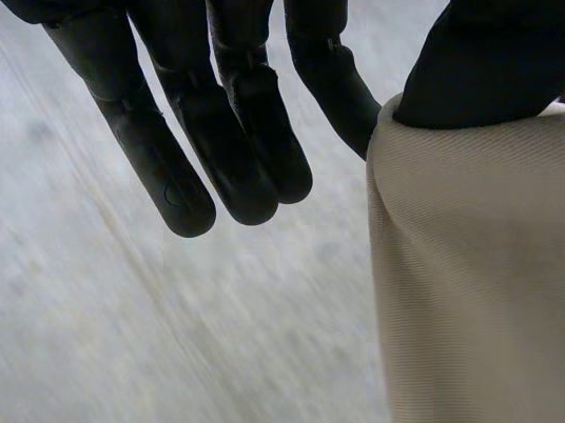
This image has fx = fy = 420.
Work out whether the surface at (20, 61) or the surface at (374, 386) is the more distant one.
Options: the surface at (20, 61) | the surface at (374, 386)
the surface at (20, 61)
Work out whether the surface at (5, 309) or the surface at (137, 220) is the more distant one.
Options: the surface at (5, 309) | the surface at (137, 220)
the surface at (137, 220)
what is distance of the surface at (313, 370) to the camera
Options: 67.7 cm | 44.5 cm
67.7 cm
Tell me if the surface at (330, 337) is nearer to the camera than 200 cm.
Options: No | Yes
Yes
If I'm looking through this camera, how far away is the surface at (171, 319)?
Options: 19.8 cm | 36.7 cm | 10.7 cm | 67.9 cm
67.9 cm
